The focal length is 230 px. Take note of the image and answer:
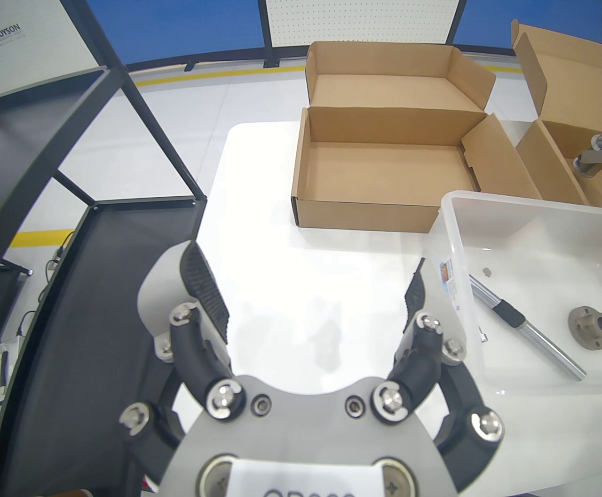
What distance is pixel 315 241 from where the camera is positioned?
33.4cm

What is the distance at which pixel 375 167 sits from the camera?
0.402 meters

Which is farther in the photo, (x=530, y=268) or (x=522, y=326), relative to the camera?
(x=530, y=268)

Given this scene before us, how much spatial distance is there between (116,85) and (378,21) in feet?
6.189

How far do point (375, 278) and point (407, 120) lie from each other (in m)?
0.295

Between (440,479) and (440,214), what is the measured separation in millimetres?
262

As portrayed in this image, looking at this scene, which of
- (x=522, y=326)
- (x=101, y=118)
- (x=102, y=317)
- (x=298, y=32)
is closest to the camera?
(x=522, y=326)

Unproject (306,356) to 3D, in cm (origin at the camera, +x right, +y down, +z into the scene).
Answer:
(0.6, 12.7, 26.7)

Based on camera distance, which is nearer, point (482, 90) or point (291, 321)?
point (291, 321)

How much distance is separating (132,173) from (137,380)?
60.03 inches

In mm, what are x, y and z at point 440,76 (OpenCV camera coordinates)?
(313, -390, 479)

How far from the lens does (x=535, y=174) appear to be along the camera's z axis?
1.127ft

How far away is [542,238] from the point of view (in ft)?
0.974

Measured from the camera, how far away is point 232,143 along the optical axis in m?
0.448

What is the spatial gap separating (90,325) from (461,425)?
0.679 m

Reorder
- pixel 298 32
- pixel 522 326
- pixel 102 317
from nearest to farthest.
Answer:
pixel 522 326
pixel 102 317
pixel 298 32

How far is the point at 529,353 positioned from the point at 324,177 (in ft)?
1.230

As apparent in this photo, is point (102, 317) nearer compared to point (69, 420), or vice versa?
point (69, 420)

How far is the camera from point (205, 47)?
1.663 meters

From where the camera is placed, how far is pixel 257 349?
0.896 ft

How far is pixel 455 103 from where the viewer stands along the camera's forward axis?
0.401 metres

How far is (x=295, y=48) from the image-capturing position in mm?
1664

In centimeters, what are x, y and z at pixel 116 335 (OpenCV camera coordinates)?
(-40.1, 18.5, 46.9)
